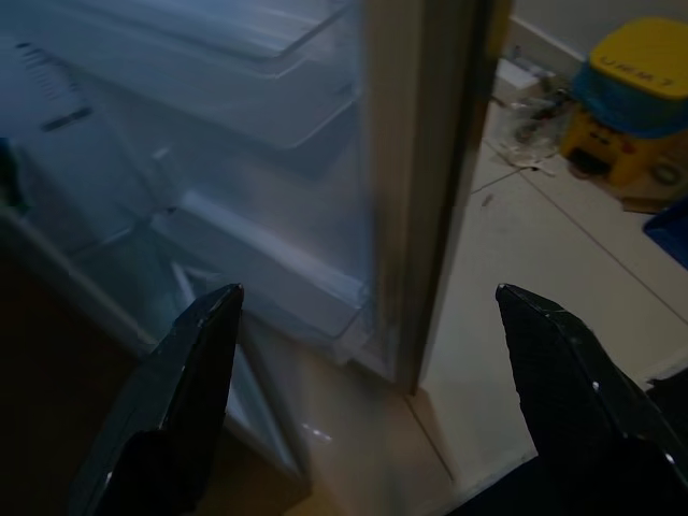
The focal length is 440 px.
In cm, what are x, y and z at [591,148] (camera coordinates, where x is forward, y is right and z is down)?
(105.2, 59.3, -26.2)

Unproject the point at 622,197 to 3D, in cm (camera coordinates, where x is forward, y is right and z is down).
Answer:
(103.8, 65.9, -14.3)

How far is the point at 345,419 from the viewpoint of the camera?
2.629 ft

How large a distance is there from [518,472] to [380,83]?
0.71 meters

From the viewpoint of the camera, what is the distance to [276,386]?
2.771 feet

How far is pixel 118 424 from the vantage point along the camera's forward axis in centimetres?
6.8

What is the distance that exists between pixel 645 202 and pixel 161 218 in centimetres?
105.0

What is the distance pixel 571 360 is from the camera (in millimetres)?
78

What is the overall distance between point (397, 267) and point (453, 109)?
0.583 ft

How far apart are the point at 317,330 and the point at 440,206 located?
0.684ft

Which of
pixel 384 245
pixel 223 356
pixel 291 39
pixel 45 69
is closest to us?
pixel 223 356

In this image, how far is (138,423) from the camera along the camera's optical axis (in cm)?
6.7

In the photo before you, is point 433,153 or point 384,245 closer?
point 433,153

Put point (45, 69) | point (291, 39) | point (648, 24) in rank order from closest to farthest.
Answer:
point (291, 39)
point (45, 69)
point (648, 24)

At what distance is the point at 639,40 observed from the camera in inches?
36.76

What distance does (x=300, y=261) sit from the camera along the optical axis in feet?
1.86

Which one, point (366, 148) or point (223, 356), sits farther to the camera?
point (366, 148)

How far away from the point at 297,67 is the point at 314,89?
1.6 cm

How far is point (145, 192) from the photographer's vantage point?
641mm

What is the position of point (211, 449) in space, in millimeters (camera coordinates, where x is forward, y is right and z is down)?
(84, -26, 37)

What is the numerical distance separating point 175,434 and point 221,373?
22mm

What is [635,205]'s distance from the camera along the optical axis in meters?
1.02

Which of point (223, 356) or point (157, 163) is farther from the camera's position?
point (157, 163)
